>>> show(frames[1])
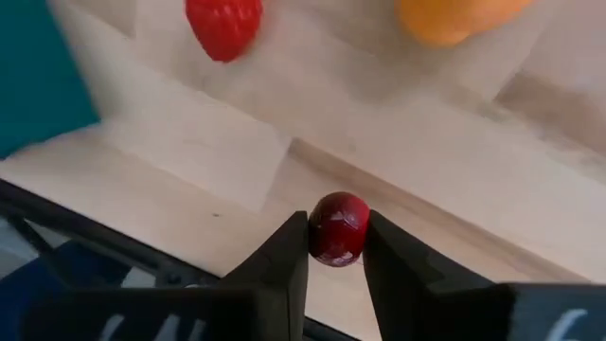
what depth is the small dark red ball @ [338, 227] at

approx. 8.5cm

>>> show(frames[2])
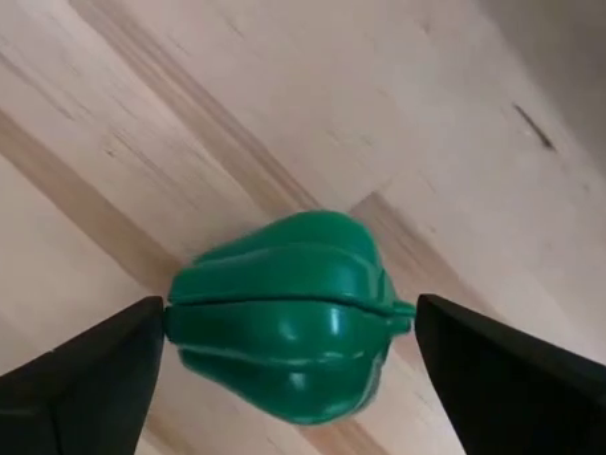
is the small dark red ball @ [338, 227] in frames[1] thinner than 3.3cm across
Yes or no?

yes

